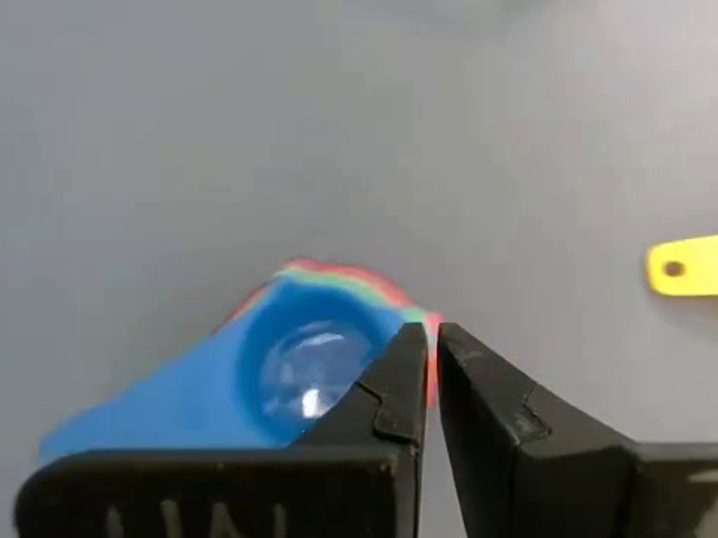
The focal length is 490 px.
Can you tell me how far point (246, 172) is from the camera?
0.282 meters

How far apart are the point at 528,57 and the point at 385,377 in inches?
11.68

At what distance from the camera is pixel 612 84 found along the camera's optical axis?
0.981 ft

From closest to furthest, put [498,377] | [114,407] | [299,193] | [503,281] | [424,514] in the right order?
1. [498,377]
2. [114,407]
3. [424,514]
4. [503,281]
5. [299,193]

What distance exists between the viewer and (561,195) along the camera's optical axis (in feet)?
0.888

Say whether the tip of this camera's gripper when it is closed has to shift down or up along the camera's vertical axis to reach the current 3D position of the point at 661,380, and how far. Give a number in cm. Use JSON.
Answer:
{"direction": "down", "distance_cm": 3.6}

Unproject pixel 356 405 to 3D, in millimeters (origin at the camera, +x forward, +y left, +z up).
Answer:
(69, 0, -19)

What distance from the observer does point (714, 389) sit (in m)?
0.227

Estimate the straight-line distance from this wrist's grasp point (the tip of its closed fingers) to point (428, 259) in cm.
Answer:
15.4

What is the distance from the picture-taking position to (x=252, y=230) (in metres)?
0.269

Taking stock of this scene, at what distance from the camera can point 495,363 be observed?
0.270 ft

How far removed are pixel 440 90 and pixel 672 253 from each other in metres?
0.163

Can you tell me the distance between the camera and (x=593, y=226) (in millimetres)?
263

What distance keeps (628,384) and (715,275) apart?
73mm

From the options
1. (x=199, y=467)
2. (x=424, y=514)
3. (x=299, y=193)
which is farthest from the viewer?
(x=299, y=193)

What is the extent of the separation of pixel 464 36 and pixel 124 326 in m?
0.266

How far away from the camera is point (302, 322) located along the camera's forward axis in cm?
19.0

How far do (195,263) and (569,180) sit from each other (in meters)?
0.212

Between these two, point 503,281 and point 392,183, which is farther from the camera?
point 392,183

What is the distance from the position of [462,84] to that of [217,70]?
0.499ft

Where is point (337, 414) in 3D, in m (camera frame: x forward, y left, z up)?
(0.067, 0.003, -0.020)

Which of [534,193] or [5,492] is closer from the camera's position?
[5,492]

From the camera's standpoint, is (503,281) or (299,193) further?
(299,193)

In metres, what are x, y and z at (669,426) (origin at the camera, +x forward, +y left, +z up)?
(0.222, -0.149, -0.076)

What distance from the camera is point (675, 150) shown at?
27.9 cm

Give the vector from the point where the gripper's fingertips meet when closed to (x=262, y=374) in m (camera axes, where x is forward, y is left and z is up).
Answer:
(0.074, 0.054, -0.019)

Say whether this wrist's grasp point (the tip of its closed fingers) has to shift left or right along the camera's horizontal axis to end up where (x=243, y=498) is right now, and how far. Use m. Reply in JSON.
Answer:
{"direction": "left", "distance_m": 0.028}
